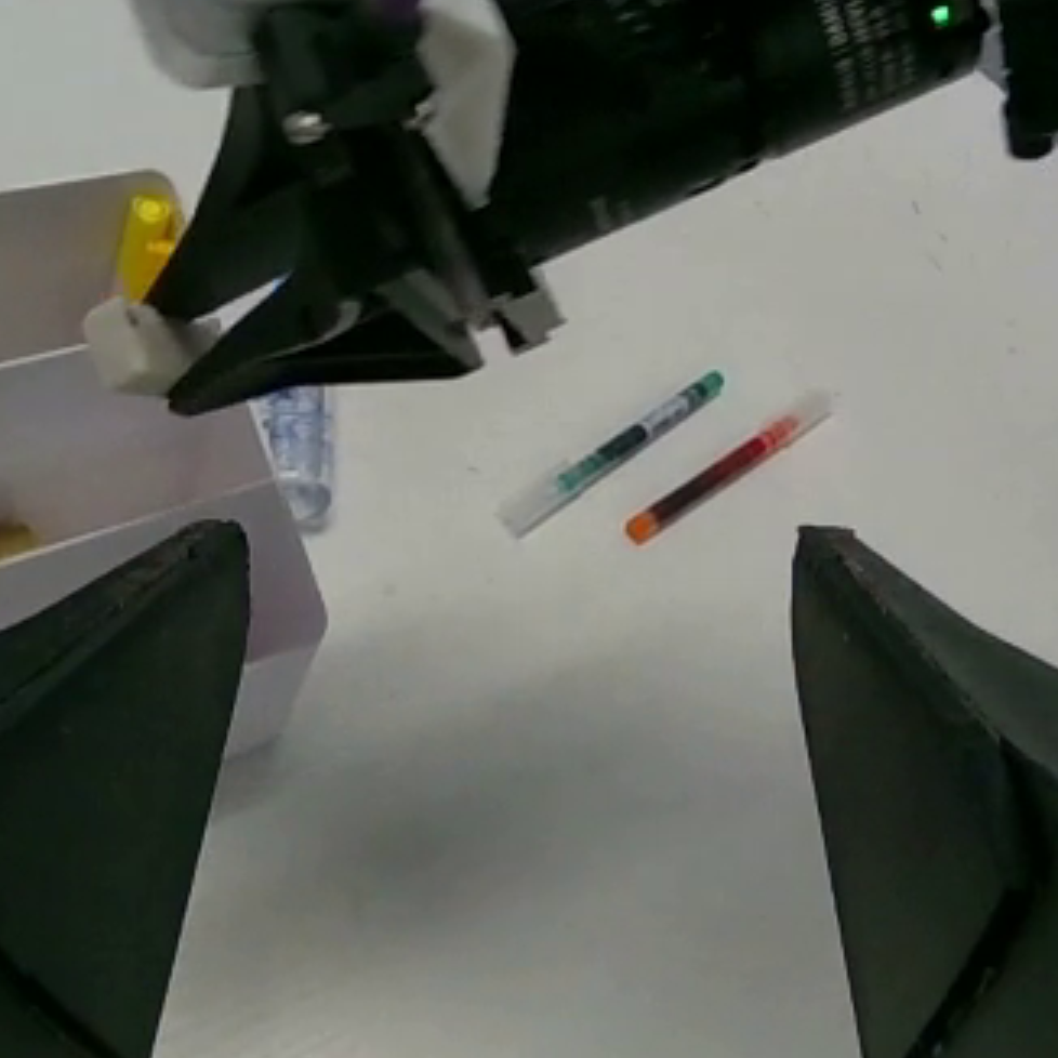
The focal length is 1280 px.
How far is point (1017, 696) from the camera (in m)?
0.09
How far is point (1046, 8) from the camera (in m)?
0.22
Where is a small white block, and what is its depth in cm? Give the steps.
Location: (141, 348)
Endpoints: (85, 336), (189, 363)
Size in pixels = √((189 − 85)² + (363 − 336)²) = 107 px
Real size ≈ 2.6 cm
Distance from the camera = focal length × real size / size in pixels = 1280 × 2.6 / 107 = 31.1 cm
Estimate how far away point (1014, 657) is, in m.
0.10
